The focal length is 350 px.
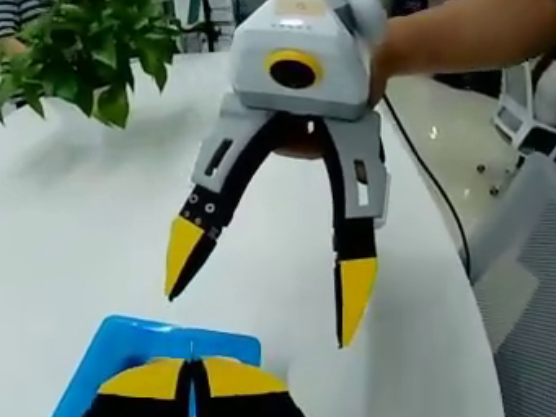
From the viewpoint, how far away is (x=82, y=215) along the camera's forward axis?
0.426 metres

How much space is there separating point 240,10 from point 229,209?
20.587 feet

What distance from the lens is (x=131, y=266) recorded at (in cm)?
35.4

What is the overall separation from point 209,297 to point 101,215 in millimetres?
216

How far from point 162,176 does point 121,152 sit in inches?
5.77

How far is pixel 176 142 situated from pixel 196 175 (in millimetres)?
477

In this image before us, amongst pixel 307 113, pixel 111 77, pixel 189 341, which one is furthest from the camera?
pixel 111 77

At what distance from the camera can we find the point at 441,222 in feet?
1.489

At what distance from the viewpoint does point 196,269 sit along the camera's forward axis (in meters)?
0.200

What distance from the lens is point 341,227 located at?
0.188m

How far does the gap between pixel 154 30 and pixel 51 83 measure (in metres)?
0.206

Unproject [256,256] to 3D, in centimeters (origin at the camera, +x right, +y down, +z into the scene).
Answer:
(-2.3, 5.4, 38.4)

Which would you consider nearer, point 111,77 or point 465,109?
point 111,77

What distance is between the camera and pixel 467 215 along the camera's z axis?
199.3cm

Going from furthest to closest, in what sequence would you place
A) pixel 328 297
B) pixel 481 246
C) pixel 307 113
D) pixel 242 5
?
pixel 242 5 > pixel 481 246 > pixel 328 297 > pixel 307 113

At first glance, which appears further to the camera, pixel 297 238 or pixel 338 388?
pixel 297 238

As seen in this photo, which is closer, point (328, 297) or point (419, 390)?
point (419, 390)

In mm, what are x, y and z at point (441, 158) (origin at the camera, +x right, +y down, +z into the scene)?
(1389, -394, 2642)

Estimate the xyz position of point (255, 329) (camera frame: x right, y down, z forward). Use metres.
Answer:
(-0.017, 0.110, 0.300)

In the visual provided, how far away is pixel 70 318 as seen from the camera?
28.3 cm

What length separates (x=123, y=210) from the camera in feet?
1.454

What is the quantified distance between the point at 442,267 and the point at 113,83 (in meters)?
0.567

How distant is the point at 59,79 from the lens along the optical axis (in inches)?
17.74
